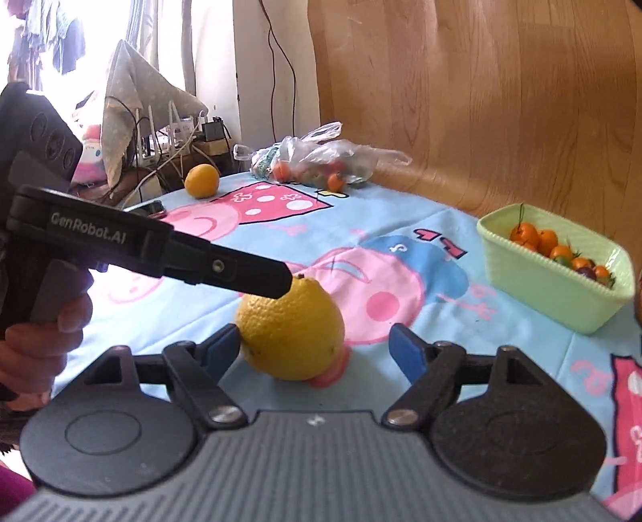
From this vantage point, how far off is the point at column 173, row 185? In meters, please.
0.709 meters
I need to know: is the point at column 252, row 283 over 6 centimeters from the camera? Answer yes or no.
yes
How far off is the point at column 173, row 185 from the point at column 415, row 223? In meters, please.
0.617 meters
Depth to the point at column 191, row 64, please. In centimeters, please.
90.4 centimeters
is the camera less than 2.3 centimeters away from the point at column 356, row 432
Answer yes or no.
no
